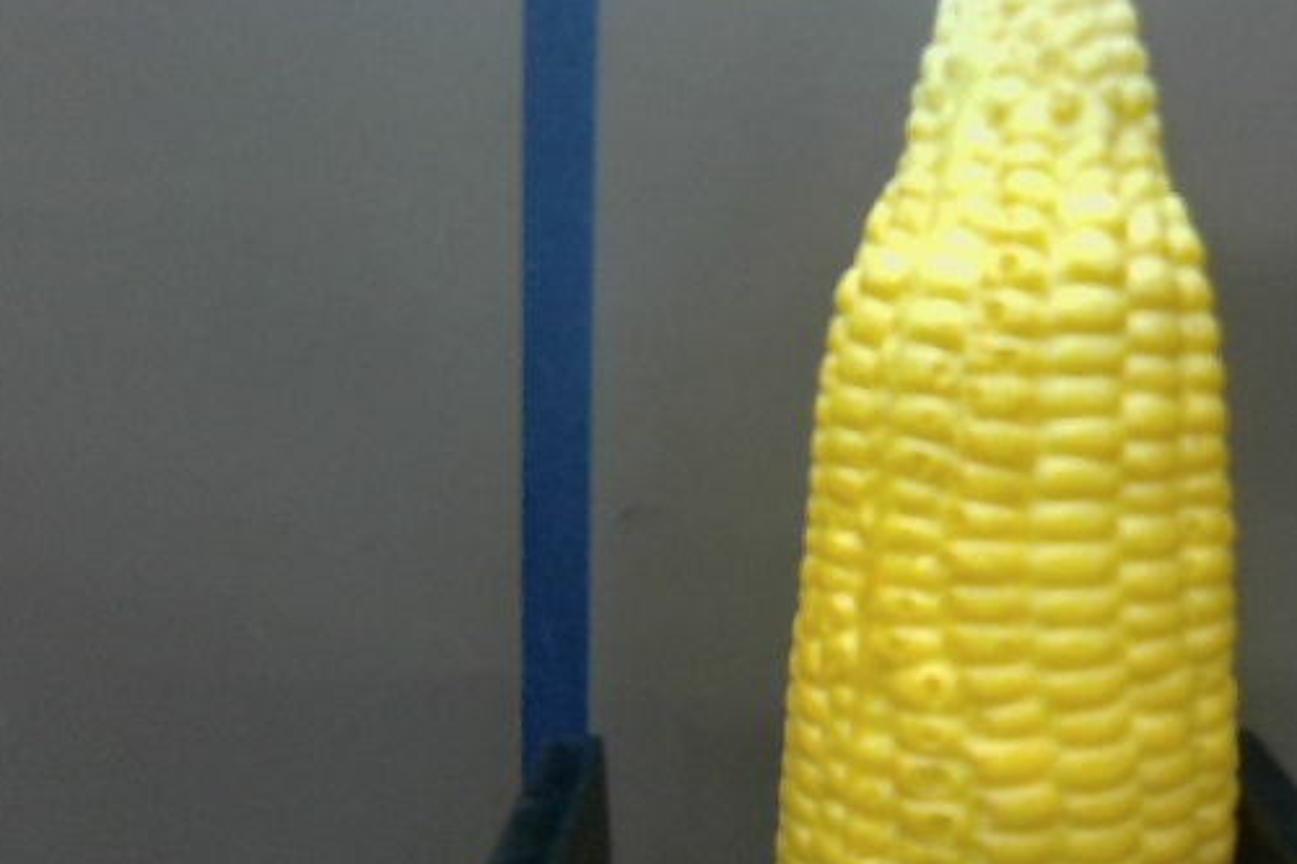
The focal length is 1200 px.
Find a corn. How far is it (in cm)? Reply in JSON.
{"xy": [1025, 585], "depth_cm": 11.2}
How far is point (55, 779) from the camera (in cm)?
18.2
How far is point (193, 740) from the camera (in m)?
0.18
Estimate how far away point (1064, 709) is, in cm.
11.2
